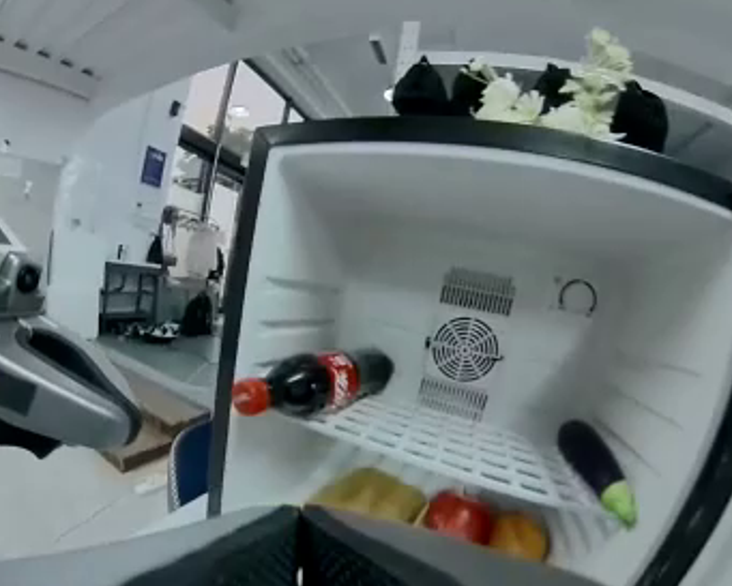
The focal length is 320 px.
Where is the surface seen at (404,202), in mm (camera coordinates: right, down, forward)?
(41, -94, 344)

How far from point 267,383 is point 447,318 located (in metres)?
0.26

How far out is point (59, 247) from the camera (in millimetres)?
2062

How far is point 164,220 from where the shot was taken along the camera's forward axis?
346.7 cm

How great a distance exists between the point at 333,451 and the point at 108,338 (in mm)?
3317

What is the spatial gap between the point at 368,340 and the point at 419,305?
83 mm

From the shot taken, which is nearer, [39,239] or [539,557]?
[539,557]

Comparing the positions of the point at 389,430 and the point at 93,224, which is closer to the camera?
the point at 389,430

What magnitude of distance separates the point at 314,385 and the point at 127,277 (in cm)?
363.7

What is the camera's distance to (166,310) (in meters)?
3.35

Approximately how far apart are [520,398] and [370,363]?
196 mm

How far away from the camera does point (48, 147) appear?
6.713 feet

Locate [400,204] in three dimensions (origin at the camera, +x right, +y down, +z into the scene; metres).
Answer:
(0.038, -0.095, 0.354)

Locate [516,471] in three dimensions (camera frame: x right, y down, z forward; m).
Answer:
(0.143, 0.156, 0.263)

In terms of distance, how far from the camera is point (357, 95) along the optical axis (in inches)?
226.16

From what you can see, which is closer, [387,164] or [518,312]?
[387,164]

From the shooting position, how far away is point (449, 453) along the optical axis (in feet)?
0.91

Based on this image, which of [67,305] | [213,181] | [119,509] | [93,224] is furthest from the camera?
[213,181]

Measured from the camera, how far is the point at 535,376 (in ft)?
1.25

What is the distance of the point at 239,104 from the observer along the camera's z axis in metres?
4.55

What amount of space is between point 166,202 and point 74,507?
11.590 ft

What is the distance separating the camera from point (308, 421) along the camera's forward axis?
0.899ft

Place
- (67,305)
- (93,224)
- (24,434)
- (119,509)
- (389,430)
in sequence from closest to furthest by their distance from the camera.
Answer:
(24,434)
(389,430)
(119,509)
(67,305)
(93,224)
